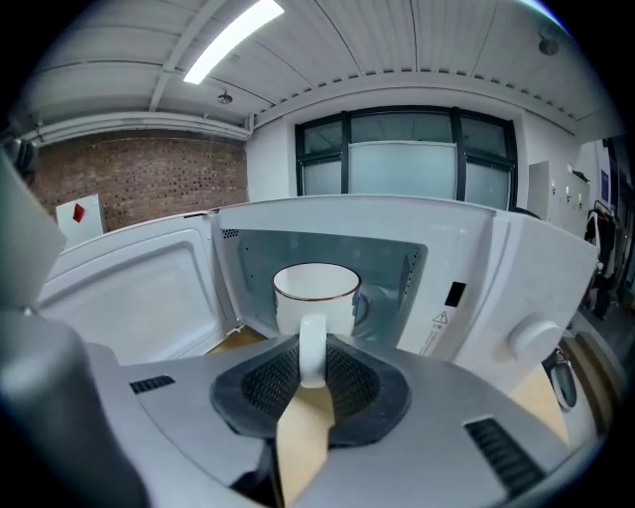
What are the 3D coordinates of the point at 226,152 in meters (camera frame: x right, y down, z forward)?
(-1.683, -2.057, 2.278)

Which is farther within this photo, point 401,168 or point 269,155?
point 269,155

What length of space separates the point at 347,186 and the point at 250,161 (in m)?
2.074

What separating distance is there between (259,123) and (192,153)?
131.7 centimetres

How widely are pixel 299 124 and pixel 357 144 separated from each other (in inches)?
47.24

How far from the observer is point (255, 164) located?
2.627 m

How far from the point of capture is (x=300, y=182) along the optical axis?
103.63 inches

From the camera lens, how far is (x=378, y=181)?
6.811 ft

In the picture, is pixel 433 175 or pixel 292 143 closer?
pixel 433 175

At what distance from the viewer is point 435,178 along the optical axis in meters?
1.674

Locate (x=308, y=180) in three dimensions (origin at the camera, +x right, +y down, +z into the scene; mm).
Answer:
(-131, -1485, 2605)

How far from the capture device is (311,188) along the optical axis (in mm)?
2635

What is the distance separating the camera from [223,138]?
7.007ft

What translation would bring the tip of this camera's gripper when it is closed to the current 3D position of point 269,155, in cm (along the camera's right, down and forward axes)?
(-84.6, -201.1, 232.1)

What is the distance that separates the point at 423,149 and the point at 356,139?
3.442ft

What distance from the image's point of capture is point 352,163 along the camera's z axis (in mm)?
2154

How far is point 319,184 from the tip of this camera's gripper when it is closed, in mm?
2808

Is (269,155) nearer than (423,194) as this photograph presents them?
No

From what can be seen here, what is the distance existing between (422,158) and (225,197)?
11.029 ft

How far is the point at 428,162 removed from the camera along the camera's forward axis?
1.641 m

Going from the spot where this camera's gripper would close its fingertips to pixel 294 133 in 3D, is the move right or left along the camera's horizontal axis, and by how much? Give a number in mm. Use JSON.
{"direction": "left", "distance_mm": 377}

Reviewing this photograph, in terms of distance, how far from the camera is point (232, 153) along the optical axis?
2.382 metres

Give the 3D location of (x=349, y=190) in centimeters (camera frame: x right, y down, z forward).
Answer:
(56.9, -114.0, 232.8)

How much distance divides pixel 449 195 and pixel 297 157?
8.508 feet
